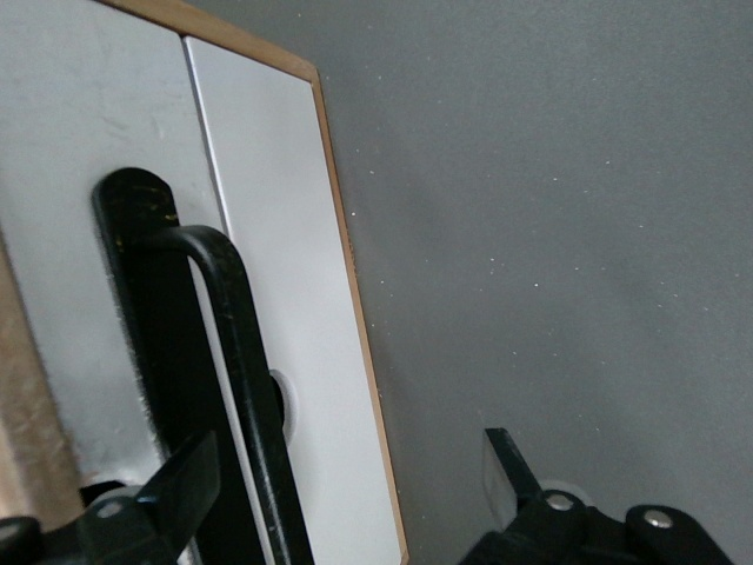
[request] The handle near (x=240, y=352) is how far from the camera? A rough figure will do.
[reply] 14 cm.
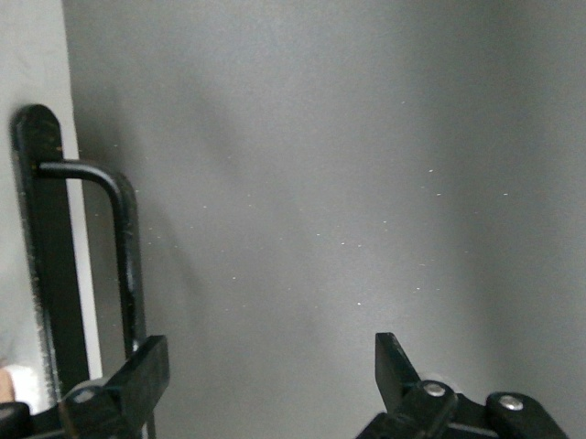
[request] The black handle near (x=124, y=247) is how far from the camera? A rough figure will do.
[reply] 15 cm.
